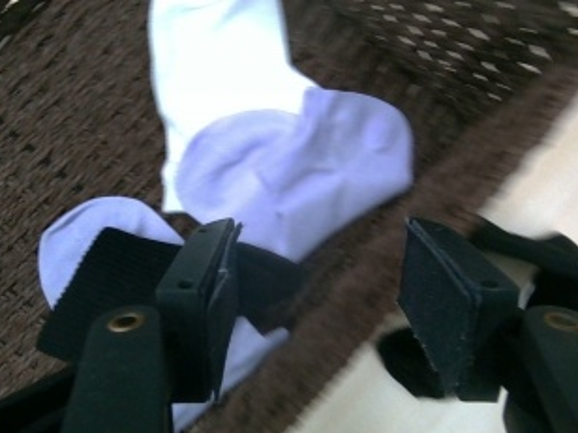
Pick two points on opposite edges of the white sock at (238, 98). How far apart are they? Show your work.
Real size ≈ 8.6 cm
Endpoints: (158, 106), (302, 93)
Size in pixels = √((302 - 158)² + (106 - 93)²) = 145 px
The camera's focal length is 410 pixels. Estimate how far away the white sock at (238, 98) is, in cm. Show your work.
Distance = focal length × real size / size in pixels = 410 × 8.6 / 145 = 24.3 cm
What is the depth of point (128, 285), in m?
0.217
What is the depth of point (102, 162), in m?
0.244
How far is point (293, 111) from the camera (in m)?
0.230
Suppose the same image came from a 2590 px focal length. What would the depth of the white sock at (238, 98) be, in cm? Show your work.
Distance = focal length × real size / size in pixels = 2590 × 8.6 / 145 = 153.6 cm
